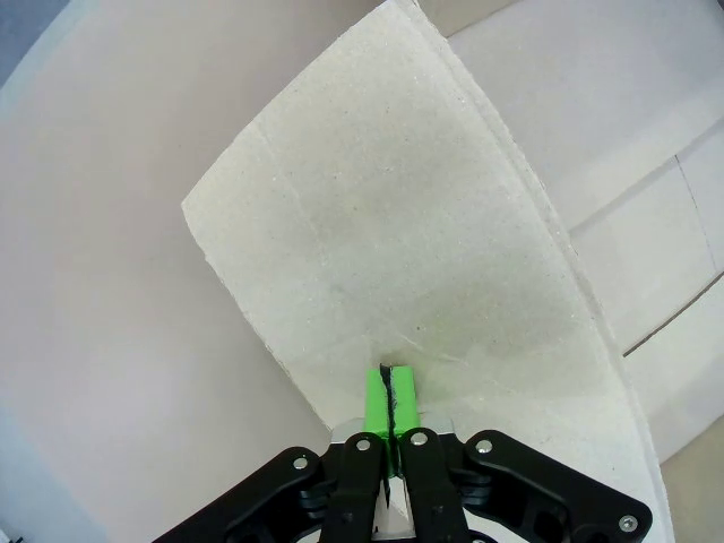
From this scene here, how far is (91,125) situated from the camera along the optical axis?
222 millimetres

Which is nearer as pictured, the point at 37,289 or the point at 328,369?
the point at 328,369

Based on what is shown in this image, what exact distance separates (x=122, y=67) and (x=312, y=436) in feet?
0.899

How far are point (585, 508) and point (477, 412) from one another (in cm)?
7.7

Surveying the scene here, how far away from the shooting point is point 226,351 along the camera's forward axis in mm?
247

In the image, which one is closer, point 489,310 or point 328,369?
point 489,310

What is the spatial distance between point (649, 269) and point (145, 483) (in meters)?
0.412

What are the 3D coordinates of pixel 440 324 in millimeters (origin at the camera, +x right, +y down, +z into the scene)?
(28, 17, 138)

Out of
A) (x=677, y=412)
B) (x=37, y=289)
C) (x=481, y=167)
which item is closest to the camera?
(x=481, y=167)

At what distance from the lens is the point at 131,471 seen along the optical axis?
284mm

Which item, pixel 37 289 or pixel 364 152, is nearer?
pixel 364 152

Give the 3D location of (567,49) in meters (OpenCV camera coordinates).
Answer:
(0.117, -0.127, 0.185)

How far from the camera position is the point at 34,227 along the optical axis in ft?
0.798

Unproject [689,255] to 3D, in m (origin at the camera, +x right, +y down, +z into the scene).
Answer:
(0.213, -0.013, 0.203)

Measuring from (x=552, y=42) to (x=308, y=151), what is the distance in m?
0.162

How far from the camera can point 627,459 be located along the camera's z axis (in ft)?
0.419

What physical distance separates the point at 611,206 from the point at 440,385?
0.497ft

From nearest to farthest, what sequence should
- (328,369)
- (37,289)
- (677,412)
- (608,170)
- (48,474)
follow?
(328,369) → (608,170) → (677,412) → (37,289) → (48,474)

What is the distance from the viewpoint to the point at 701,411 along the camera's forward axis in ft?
0.733

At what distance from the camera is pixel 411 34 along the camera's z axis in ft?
0.339

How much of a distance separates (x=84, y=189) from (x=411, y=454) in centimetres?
26.4

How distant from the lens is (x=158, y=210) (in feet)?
0.756

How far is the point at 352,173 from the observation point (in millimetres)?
129
